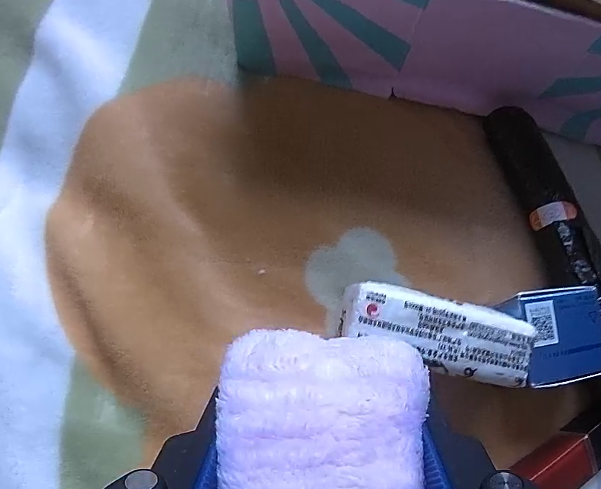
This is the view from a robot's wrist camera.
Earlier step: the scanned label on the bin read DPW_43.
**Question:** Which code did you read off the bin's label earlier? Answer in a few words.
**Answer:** It was DPW_43

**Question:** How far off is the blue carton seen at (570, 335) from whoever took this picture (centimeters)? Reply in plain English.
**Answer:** Relative to the camera, the blue carton seen at (570, 335) sits at a depth of 13.1 cm.

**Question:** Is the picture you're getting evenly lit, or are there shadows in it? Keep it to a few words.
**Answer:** Shadows across the brown area

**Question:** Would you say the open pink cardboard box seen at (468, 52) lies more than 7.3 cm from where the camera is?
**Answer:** yes

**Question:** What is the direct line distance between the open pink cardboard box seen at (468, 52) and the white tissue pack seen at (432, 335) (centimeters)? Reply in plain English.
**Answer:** The real-world distance between the open pink cardboard box seen at (468, 52) and the white tissue pack seen at (432, 335) is approximately 12.8 cm.

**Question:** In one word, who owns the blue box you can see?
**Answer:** Unknown

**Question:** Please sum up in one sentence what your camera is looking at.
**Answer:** A soft lilac fluffy item sits at the bottom near the gripper, above a brown, green and white fabric with a white printed pack, a blue box, a dark cylindrical item and a pink and green patterned surface around it.

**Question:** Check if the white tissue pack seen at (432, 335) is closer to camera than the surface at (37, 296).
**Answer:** yes

